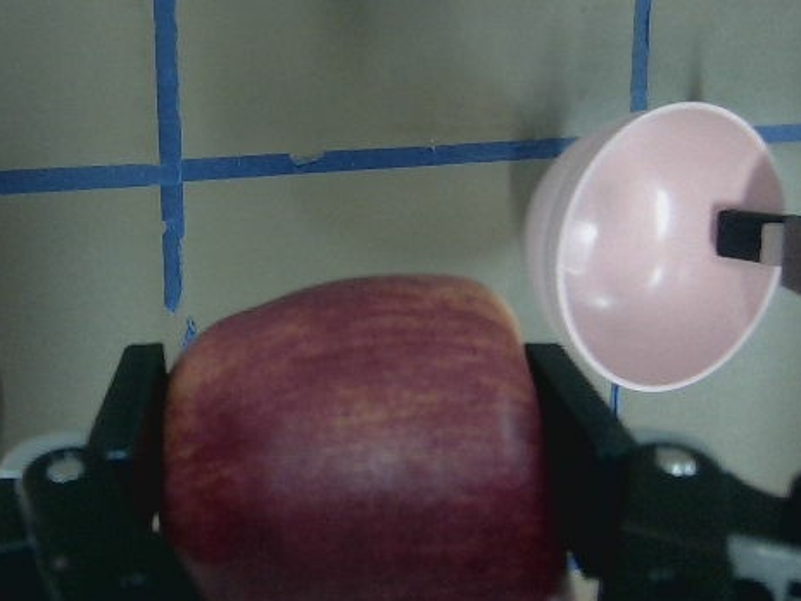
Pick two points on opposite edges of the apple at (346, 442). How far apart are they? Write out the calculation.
Physical size ~ 6.3 cm
Edge pixels: (164, 442), (541, 442)
Size in pixels = 541 - 164 = 377 px
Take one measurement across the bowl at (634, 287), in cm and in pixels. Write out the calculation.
Physical size ~ 11.4 cm
Edge pixels: (624, 118), (695, 380)
Size in pixels = sqrt((695 - 624)**2 + (380 - 118)**2) = 271 px
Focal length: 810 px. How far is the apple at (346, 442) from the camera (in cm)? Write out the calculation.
Distance from the camera = focal length * physical size / size in pixels = 810 * 6.3 / 377 = 13.5 cm
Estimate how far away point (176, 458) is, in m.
0.136
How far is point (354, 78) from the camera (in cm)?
36.5
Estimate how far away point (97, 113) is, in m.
0.334
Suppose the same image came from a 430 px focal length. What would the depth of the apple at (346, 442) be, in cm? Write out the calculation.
Distance from the camera = focal length * physical size / size in pixels = 430 * 6.3 / 377 = 7.2 cm
